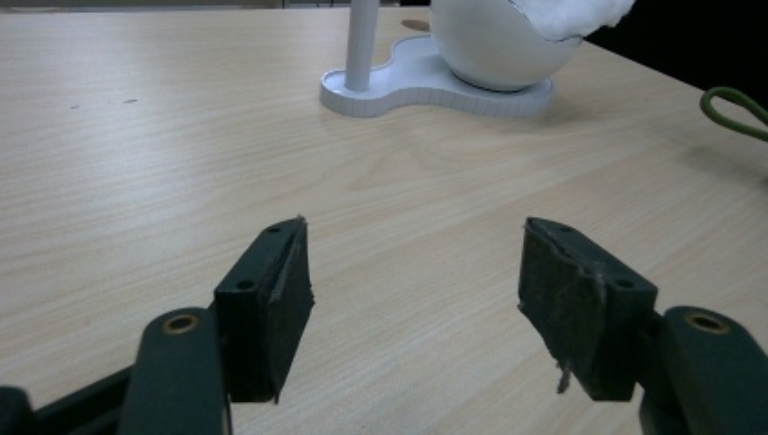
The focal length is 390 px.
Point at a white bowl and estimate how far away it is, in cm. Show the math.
Pixel: (497, 53)
Edge pixels: (437, 45), (578, 45)
Apparent span = 578 − 437 = 141 px
Real span ≈ 11.5 cm
Distance from the camera = focal length × real span / apparent span = 390 × 11.5 / 141 = 31.8 cm
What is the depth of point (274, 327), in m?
0.073
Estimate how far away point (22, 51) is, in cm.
30.8
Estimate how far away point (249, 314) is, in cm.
6.9
